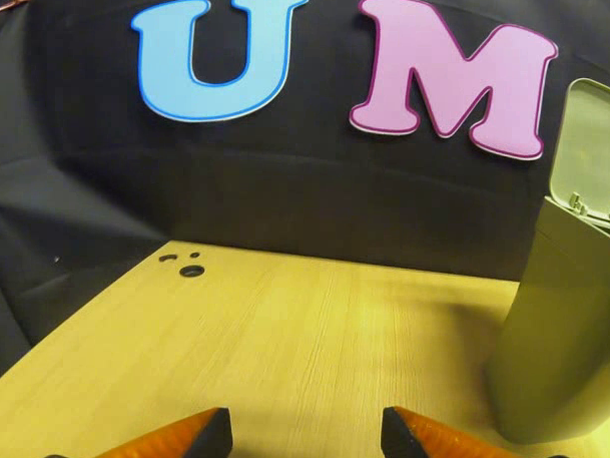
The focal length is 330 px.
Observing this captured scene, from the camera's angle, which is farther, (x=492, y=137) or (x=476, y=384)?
(x=492, y=137)

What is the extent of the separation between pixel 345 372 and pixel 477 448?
333 mm

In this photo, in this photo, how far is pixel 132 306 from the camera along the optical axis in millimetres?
504

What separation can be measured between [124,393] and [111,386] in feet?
0.082

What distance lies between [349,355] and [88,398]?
37.5 centimetres

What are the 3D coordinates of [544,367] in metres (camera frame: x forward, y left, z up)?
(0.232, -0.250, -0.149)

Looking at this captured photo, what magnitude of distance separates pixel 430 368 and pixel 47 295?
856 mm

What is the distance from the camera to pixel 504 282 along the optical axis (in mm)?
654

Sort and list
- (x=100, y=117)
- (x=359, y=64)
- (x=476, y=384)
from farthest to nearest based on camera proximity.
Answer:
(x=100, y=117), (x=359, y=64), (x=476, y=384)

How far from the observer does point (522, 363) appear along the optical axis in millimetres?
280

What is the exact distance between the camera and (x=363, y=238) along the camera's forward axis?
2.083 feet

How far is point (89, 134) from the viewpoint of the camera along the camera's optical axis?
22.25 inches

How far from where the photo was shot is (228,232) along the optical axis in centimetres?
67.6

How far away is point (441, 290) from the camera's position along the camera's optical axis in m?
0.613

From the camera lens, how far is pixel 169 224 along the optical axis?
684 millimetres

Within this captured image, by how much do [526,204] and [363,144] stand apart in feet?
1.073

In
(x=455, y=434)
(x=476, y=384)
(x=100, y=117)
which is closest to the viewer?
(x=455, y=434)

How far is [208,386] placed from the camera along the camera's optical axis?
34.6cm

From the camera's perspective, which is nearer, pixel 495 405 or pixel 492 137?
pixel 495 405

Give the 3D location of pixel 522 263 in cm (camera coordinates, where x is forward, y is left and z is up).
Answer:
(54.6, -44.5, -6.2)

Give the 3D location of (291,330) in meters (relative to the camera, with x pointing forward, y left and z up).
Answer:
(0.475, 0.021, -0.178)

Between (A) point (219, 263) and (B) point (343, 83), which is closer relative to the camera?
(B) point (343, 83)

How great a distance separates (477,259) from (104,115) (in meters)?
0.847
